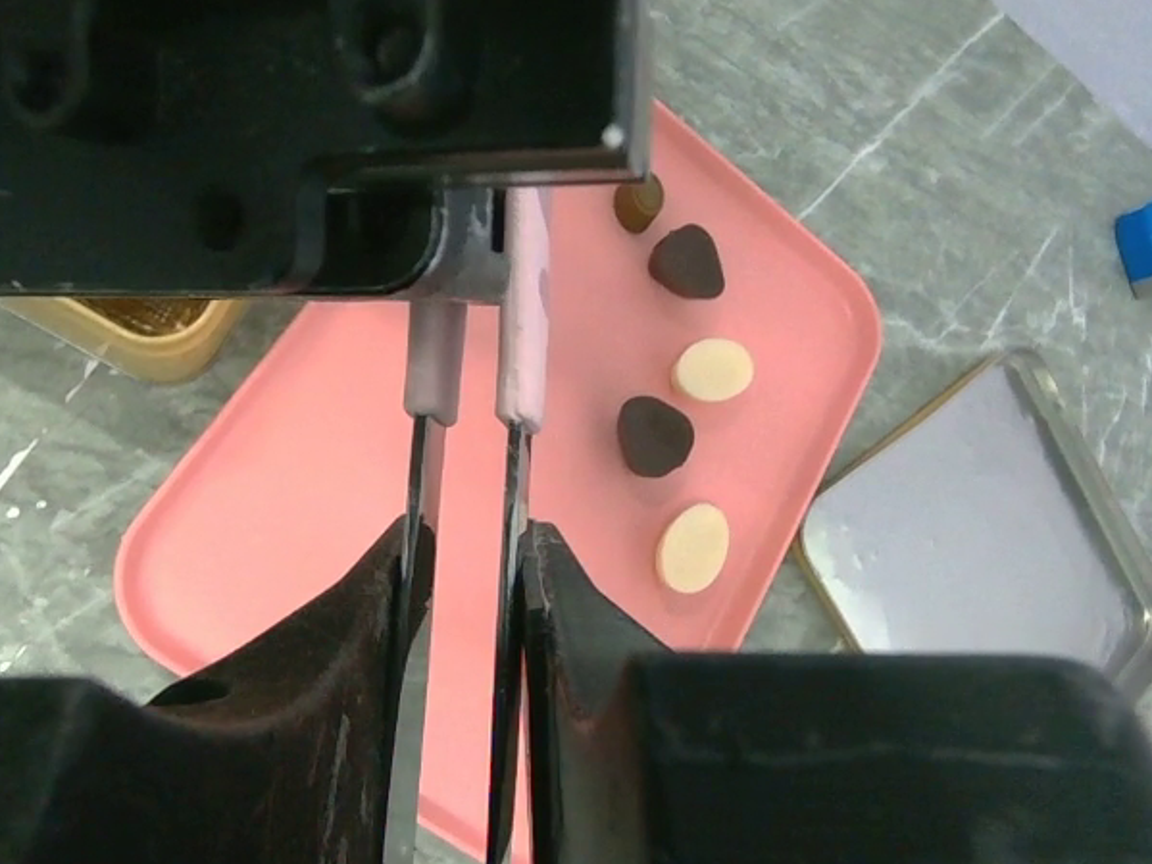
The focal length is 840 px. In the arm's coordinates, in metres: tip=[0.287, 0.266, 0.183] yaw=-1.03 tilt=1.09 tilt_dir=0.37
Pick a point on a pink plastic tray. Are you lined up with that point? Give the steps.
Pink plastic tray: pixel (277, 501)
Where the gripper would land if lowered straight down: (357, 572)
Gap right in the picture ≈ -0.030 m
Gap up in the picture ≈ 0.025 m
Picture right, in the arm's axes = (cos(yaw), sin(yaw)) = (cos(-1.03), sin(-1.03)) = (0.515, -0.857)
Picture up, in the arm's axes = (-sin(yaw), cos(yaw)) = (0.857, 0.515)
Move = gap right × picture right + gap up × picture up = -0.030 × (0.515, -0.857) + 0.025 × (0.857, 0.515) = (0.006, 0.039) m
Target = tip + move = (0.287, 0.266) + (0.006, 0.039) = (0.293, 0.305) m
Distance to move = √(0.006² + 0.039²) = 0.039 m
Lined up (within 0.02 m)? 0.039 ≥ 0.02, so no
